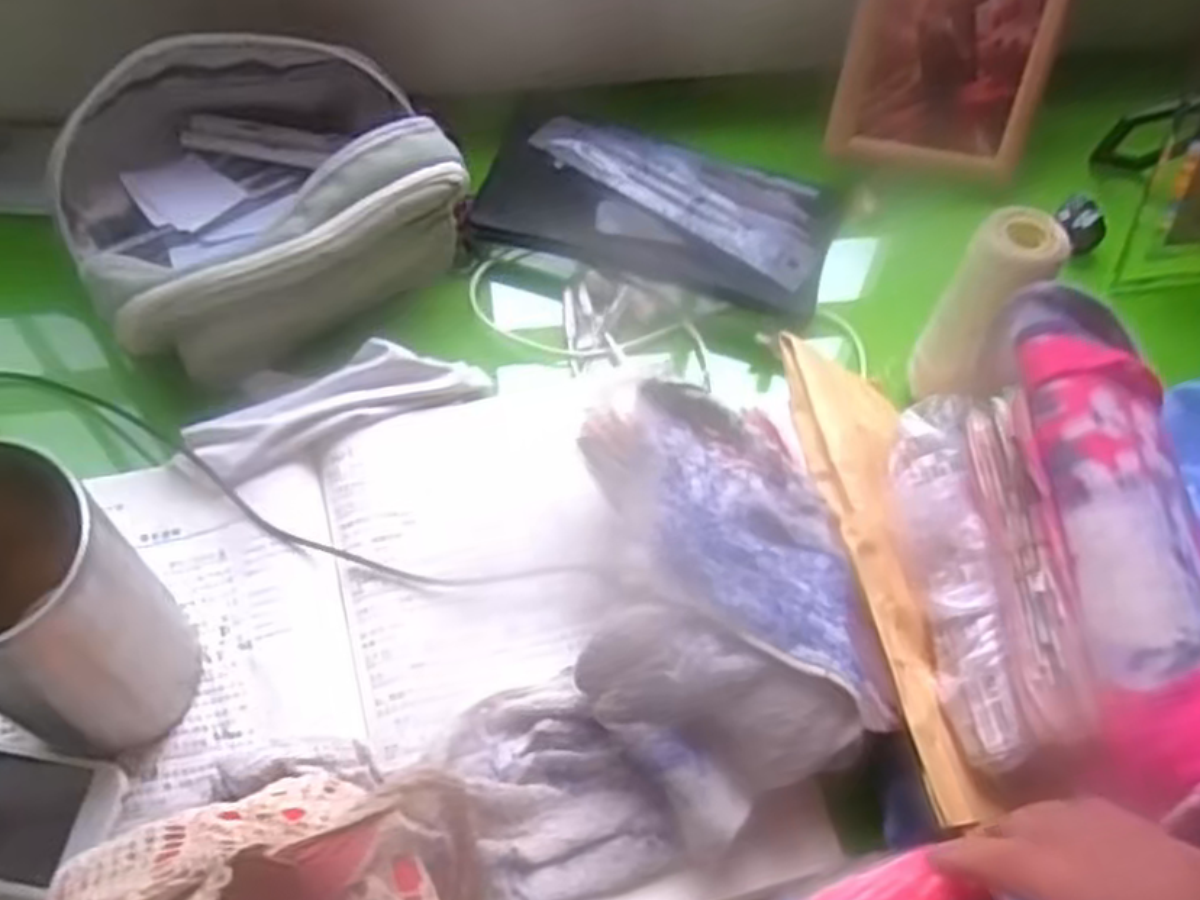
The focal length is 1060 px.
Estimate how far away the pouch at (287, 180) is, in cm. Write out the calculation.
Endpoints: (49, 195), (468, 195)
True size ≈ 23.6 cm
Size in pixels = 468 - 49 = 419 px
Depth = focal length × true size / size in pixels = 1060 × 23.6 / 419 = 59.7 cm
